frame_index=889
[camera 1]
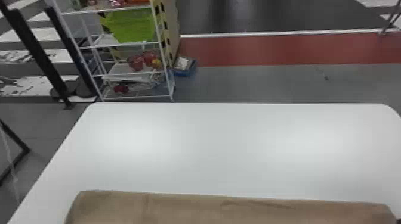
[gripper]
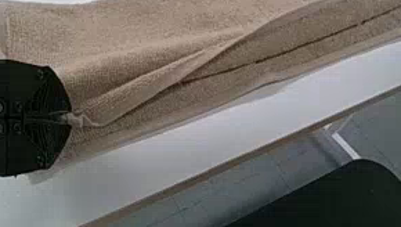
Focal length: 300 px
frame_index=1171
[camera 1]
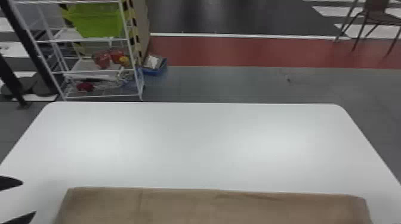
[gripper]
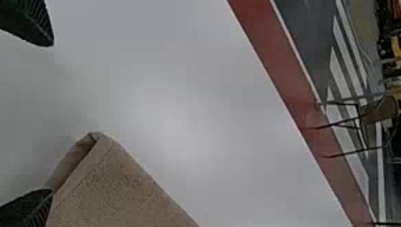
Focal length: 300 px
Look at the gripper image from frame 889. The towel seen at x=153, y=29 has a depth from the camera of 11.1 inches.
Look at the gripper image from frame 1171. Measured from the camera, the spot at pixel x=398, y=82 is 310.3 inches away.
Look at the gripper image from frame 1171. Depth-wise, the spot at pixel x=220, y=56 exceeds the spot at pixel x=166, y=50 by 4.3 inches.
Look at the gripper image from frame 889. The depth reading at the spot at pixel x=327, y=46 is 12.1 inches.
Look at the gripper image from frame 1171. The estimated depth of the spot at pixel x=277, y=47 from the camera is 118.3 inches.
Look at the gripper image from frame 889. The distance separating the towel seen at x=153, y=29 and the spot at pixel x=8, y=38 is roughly 5.1 inches.
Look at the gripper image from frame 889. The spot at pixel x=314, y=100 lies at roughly 10.5 inches from the camera.
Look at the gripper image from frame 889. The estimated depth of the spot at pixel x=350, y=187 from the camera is 29.2 inches.
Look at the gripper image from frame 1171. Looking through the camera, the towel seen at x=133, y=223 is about 11.4 inches away.
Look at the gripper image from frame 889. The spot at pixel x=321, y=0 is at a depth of 12.7 inches.
